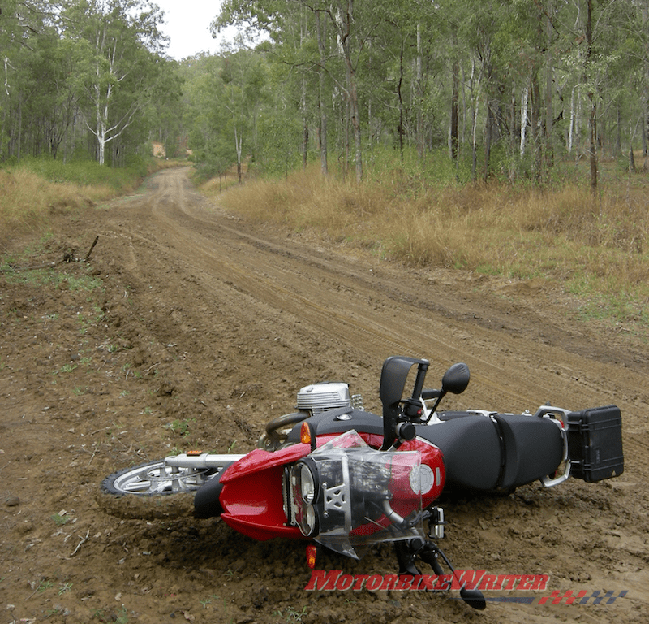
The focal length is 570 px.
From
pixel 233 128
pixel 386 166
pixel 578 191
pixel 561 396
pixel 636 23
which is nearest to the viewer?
pixel 561 396

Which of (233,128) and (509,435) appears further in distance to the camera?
(233,128)

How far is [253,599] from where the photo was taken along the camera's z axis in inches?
113

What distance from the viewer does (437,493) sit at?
2.90 meters

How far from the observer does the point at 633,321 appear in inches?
321

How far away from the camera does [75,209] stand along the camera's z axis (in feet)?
72.1

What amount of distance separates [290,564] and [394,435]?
3.51 ft

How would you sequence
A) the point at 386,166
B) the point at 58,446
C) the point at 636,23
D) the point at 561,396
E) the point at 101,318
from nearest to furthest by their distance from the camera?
the point at 58,446 < the point at 561,396 < the point at 101,318 < the point at 386,166 < the point at 636,23

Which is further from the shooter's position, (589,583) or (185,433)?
(185,433)

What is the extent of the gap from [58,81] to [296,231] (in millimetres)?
35595

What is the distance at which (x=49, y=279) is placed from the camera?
10.0m

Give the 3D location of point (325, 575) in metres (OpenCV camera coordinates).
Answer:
(0.01, 1.42, 3.08)

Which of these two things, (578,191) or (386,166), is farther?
(386,166)

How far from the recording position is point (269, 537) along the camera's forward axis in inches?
111

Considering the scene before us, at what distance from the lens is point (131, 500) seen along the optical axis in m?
3.17

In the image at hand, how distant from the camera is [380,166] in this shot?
19250 mm

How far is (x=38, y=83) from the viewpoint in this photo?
4275 centimetres

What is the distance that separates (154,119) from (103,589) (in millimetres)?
55770

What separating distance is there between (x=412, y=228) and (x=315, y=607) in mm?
10663

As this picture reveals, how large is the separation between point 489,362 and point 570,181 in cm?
1146

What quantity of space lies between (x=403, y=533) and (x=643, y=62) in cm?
2972

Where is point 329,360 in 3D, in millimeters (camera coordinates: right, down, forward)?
(60, 552, 6523)

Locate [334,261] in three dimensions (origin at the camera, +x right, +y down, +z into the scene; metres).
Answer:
(0.23, -1.13, 12.74)
